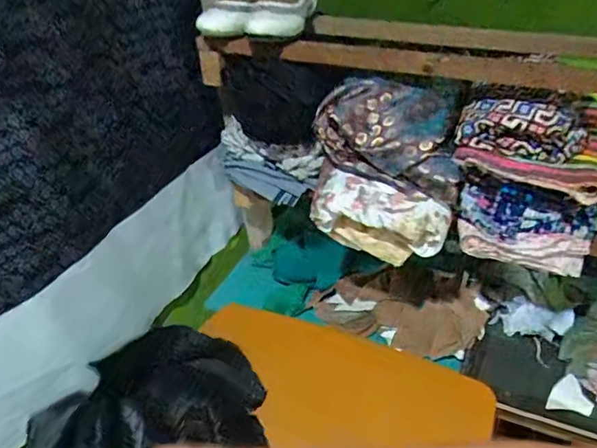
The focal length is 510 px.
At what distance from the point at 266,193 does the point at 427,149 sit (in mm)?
313

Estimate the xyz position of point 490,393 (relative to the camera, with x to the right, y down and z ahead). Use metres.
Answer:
(0.268, 0.237, 0.707)

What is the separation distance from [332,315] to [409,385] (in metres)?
0.29

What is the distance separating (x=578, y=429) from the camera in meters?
0.76

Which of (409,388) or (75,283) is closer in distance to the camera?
(409,388)

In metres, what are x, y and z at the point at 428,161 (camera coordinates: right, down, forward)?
(0.185, -0.089, 0.720)

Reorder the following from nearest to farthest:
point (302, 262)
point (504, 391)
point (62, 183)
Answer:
1. point (62, 183)
2. point (504, 391)
3. point (302, 262)

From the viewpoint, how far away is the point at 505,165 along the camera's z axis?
0.69 m

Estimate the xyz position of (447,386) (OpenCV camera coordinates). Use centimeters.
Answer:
(21.0, 22.8, 71.3)

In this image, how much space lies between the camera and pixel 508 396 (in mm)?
847

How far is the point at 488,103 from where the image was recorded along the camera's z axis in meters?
0.72

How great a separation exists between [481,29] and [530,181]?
274 mm

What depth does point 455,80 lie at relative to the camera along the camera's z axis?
2.296ft

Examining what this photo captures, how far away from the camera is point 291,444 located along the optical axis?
0.70 metres

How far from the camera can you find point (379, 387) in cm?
72.2

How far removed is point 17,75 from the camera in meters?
0.66

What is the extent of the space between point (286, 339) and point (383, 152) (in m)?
0.31

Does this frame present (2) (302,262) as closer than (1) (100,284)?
No

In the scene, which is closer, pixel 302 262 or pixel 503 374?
pixel 503 374

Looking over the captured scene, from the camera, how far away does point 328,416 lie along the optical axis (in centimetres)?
72.5

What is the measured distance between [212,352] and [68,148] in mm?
368

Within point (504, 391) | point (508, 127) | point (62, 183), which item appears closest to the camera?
point (508, 127)

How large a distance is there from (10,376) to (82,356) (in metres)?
0.11
